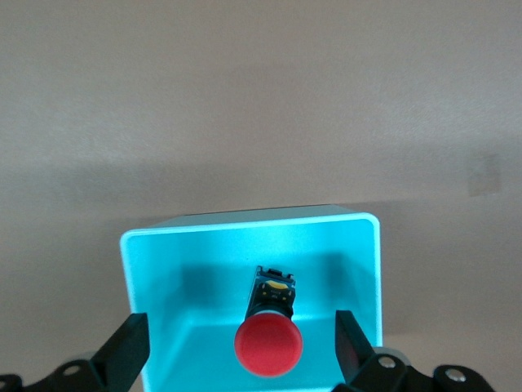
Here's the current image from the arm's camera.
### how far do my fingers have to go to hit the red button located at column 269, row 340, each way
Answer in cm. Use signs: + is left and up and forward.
(-1.4, -1.7, 0.9)

